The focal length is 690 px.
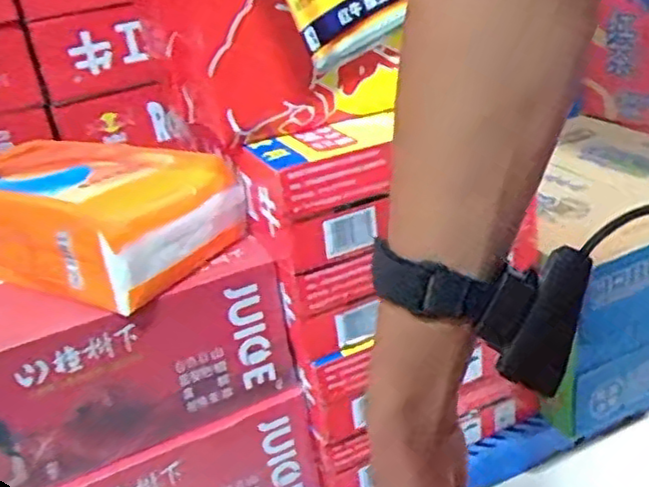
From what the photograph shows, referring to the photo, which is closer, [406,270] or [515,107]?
[515,107]

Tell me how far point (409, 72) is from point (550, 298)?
0.124 metres

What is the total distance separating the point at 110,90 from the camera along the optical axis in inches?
34.29

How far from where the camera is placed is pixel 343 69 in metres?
0.609

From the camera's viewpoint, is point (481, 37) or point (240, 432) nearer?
point (481, 37)

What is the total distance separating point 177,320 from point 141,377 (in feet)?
0.194

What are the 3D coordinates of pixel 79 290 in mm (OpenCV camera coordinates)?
(-206, 40, 582)

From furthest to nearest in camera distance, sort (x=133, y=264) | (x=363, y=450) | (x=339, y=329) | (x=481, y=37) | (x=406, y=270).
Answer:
1. (x=363, y=450)
2. (x=339, y=329)
3. (x=133, y=264)
4. (x=406, y=270)
5. (x=481, y=37)

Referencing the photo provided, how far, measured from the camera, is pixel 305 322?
2.013 ft

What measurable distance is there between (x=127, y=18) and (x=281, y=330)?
45.9 cm

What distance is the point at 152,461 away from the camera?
2.051ft

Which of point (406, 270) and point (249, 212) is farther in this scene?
point (249, 212)

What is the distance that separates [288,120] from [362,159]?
0.084 meters

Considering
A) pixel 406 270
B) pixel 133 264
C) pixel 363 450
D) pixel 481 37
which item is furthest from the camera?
pixel 363 450

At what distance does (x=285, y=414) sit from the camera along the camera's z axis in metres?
0.678

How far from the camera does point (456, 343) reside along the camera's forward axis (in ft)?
1.123

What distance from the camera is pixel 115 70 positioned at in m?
0.865

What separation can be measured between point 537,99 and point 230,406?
454 mm

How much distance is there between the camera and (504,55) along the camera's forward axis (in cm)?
29.7

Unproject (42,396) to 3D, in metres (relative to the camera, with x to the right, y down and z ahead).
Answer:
(-0.230, 0.125, 0.565)

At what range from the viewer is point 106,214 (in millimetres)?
545

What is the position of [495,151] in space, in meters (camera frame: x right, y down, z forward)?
(0.078, -0.042, 0.310)

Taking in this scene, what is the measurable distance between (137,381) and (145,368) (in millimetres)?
14
